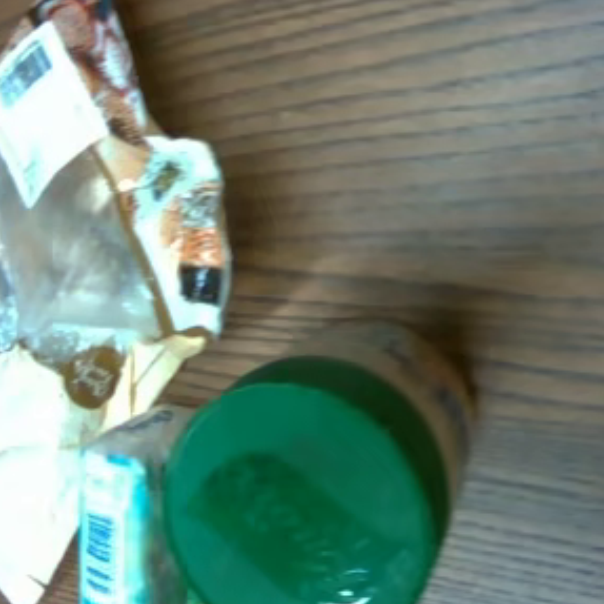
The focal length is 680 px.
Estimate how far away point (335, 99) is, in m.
0.225
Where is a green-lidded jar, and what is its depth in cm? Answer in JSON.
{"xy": [314, 466], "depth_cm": 15.0}
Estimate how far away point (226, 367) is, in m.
0.248
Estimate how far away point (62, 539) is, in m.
0.253
